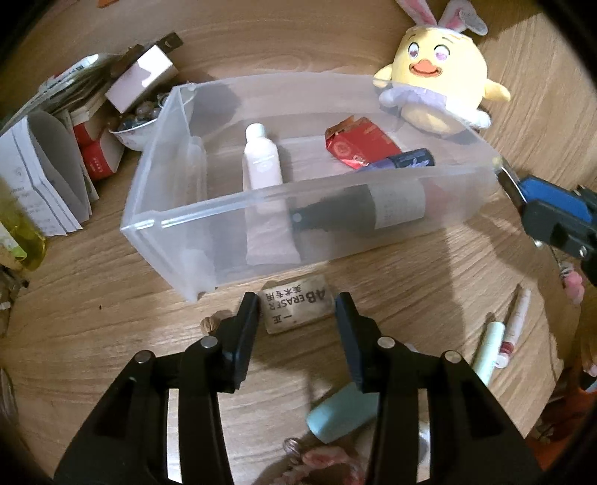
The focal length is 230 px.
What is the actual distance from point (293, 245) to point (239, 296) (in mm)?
49

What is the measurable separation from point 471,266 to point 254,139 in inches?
8.72

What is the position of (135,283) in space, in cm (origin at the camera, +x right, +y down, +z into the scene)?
(-11.5, 3.0, 13.1)

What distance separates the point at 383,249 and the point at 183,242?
0.435 feet

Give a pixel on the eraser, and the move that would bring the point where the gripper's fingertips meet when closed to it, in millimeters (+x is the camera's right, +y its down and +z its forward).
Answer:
(296, 308), offset (0, 2, -8)

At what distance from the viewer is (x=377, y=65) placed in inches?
11.06

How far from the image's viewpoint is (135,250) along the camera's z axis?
145mm

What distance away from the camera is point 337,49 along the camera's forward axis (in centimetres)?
24.5

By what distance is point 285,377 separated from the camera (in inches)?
4.28

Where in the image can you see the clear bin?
(209, 224)

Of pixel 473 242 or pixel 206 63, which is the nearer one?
pixel 473 242

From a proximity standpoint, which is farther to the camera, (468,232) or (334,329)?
(468,232)

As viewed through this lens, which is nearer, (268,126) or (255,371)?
(255,371)

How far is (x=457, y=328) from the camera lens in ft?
0.411

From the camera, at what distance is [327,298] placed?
129mm

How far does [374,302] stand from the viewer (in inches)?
5.36

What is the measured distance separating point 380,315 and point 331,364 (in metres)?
0.044

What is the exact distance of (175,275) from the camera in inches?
3.94

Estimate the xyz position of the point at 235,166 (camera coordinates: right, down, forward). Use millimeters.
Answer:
(-58, -69, 198)
